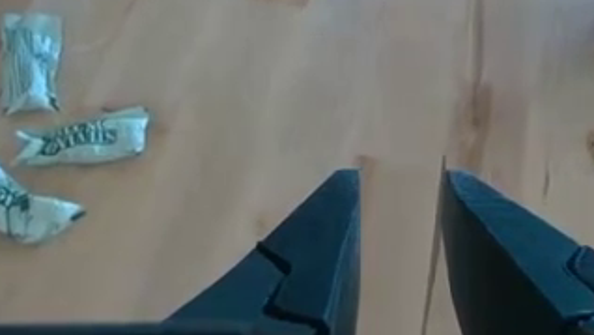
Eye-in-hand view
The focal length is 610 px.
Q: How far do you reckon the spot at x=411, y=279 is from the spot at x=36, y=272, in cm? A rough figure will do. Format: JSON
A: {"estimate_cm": 15}
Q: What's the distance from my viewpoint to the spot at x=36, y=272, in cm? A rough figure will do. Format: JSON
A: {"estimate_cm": 26}
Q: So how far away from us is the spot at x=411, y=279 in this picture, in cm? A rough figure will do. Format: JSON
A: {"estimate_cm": 27}
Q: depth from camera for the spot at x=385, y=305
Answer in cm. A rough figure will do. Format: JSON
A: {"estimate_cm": 27}
